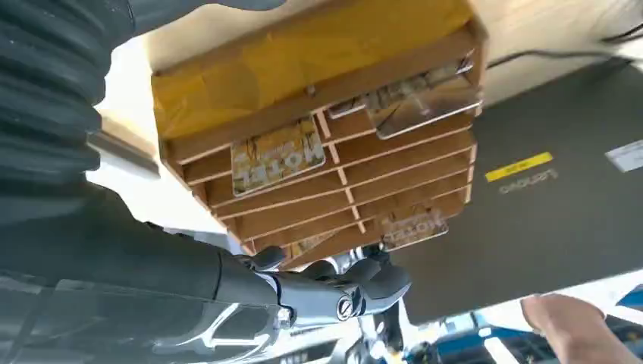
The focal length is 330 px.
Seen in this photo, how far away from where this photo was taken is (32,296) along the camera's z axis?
7.1cm

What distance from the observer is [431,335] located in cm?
198.1

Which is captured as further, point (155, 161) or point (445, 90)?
point (155, 161)

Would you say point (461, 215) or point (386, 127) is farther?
point (461, 215)

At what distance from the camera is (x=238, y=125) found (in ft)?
0.669

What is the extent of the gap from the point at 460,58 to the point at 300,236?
18.7 centimetres

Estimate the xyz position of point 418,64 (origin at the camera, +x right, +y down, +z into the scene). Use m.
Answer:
(0.055, -0.069, 0.188)

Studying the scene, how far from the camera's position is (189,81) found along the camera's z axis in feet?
0.712

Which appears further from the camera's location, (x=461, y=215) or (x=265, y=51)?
(x=461, y=215)

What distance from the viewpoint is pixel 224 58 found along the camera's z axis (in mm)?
218

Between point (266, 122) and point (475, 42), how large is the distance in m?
0.128

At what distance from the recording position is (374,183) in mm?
267

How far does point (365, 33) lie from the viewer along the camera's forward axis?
7.89 inches

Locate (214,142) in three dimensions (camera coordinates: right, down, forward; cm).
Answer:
(-6.6, -2.6, 20.3)

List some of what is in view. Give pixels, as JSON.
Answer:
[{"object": "clear plate", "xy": [423, 102]}]

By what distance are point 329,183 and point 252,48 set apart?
0.108 meters

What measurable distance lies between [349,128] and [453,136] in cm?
8.8

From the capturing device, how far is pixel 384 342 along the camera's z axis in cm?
199.0
